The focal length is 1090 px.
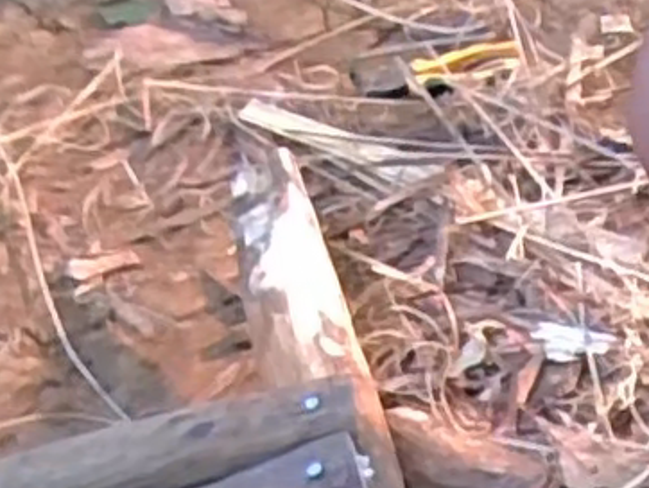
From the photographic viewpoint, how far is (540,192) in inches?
34.39

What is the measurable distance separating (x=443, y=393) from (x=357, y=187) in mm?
260

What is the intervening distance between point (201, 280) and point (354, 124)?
0.694 ft

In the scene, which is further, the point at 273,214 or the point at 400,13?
the point at 400,13

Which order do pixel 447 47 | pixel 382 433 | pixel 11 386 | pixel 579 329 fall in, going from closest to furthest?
pixel 382 433, pixel 579 329, pixel 11 386, pixel 447 47

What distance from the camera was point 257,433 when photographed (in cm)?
60.6

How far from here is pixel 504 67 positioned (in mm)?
984

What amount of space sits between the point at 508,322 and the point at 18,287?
408 mm

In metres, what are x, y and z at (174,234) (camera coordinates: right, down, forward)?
(-0.128, -0.009, 0.954)

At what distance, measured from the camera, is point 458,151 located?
0.930 meters

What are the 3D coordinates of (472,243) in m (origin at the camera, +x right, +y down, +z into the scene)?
(0.117, -0.001, 0.855)

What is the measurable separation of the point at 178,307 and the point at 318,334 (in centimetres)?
22.6

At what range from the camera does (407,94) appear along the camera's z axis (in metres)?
1.017

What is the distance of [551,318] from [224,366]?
24.9cm

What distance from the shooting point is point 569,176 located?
885 mm

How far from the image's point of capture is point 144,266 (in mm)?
932

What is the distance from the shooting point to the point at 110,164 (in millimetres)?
1036

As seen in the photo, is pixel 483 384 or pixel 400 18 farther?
pixel 400 18

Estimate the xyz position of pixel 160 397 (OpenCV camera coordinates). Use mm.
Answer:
(-121, 113, 835)

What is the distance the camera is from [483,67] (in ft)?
3.257

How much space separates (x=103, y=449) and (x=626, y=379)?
0.340m

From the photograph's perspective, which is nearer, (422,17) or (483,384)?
(483,384)

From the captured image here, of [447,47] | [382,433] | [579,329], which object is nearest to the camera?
[382,433]
